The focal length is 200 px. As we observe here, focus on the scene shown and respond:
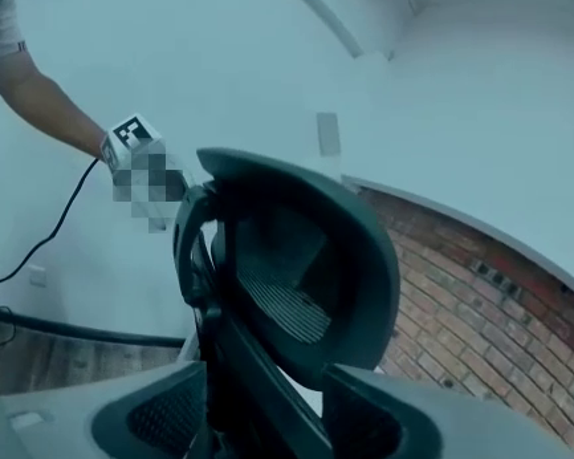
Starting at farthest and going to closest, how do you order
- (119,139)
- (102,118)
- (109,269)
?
(109,269) → (102,118) → (119,139)

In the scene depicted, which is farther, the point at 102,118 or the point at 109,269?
the point at 109,269

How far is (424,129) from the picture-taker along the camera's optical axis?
84.4 cm

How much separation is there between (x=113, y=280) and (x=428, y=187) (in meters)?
1.51

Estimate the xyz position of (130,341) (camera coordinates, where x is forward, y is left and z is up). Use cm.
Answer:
(86.3, 93.9, -65.3)

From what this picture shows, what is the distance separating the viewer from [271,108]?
920 millimetres

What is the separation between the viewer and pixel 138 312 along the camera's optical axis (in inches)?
34.48

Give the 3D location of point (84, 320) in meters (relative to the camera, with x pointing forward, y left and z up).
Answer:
(0.680, 1.088, -0.452)

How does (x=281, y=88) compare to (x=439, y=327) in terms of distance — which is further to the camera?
(x=281, y=88)

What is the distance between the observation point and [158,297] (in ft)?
3.05

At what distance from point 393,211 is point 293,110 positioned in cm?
70.5

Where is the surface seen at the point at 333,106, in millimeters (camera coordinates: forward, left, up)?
(1104, -277, 714)

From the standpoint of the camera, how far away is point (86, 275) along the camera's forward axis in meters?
0.66

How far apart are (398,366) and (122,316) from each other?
140.5 cm

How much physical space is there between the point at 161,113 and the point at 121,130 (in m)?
0.60

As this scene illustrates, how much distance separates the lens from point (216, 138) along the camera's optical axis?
0.84m

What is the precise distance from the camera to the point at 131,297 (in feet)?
2.74

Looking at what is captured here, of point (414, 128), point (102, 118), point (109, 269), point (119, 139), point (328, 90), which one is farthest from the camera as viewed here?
point (328, 90)

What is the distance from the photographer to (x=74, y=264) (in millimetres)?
618

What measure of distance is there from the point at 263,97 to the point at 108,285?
1.20 m

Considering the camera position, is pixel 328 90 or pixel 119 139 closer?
pixel 119 139

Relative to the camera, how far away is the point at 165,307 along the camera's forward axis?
96.7 cm
